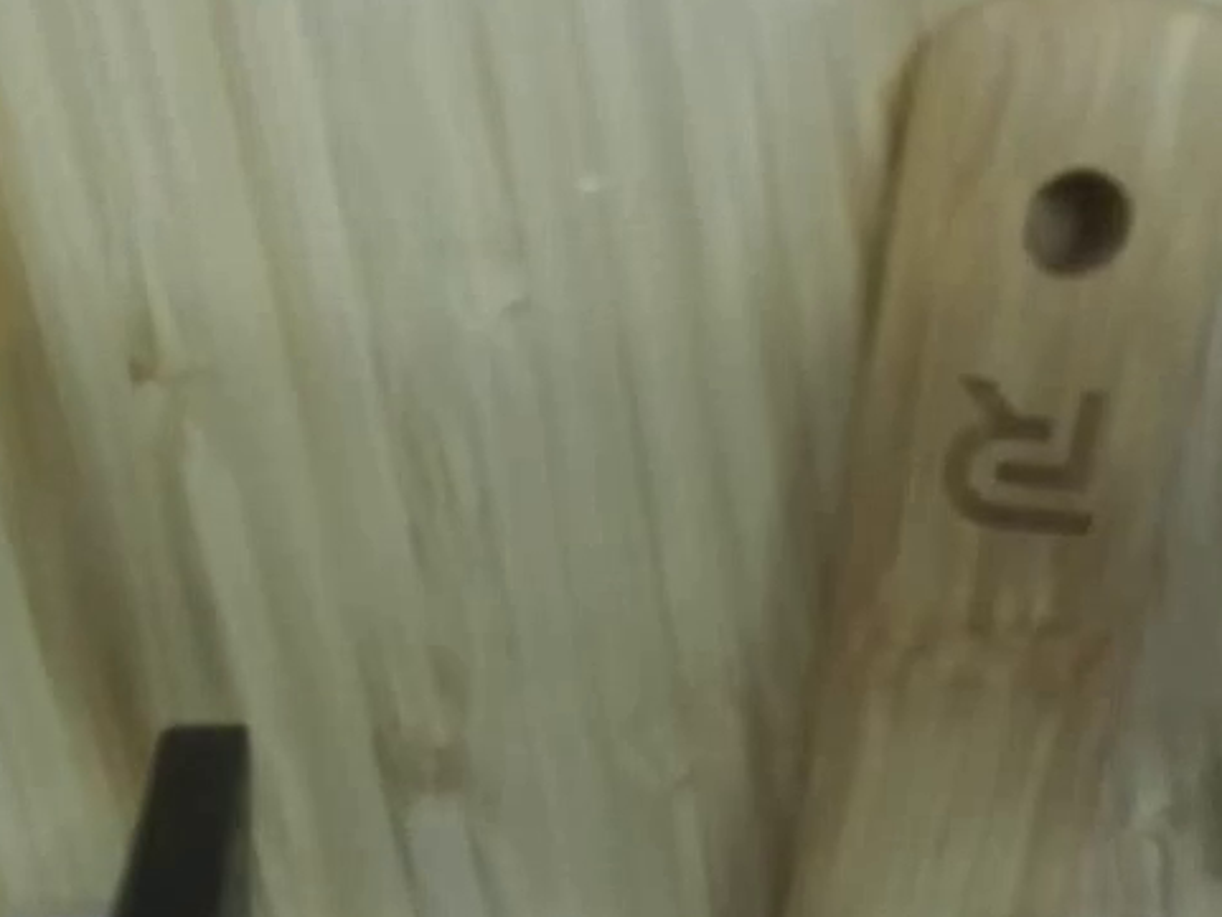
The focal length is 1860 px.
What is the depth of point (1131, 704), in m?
0.158
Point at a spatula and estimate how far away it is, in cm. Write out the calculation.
Location: (976, 793)
Endpoints: (837, 570), (1145, 621)
Size in pixels = sqrt((1145 - 837)**2 + (621 - 570)**2) = 312 px
Actual size ~ 2.4 cm
Distance = focal length * actual size / size in pixels = 1860 * 2.4 / 312 = 14.3 cm
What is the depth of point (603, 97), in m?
0.144
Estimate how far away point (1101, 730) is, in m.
0.149
